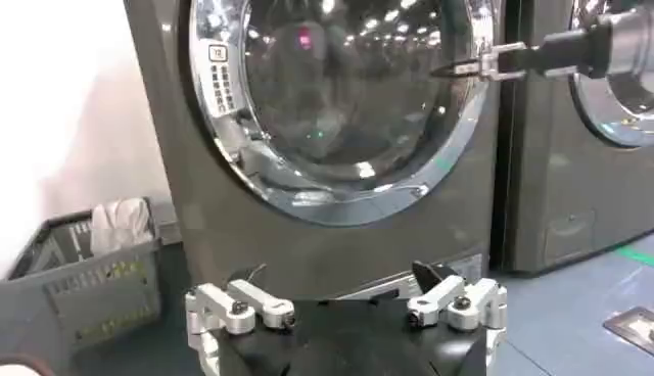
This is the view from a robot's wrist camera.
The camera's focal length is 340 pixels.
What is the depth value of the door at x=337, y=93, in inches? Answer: 23.1 inches.
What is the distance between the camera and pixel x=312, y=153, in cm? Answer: 59.0 centimeters.
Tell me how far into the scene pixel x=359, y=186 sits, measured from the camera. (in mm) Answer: 591 millimeters.
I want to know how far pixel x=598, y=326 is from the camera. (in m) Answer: 0.676 meters.
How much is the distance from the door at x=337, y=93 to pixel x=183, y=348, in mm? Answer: 665 millimeters.
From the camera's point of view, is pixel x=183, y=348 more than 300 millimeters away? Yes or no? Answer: Yes.
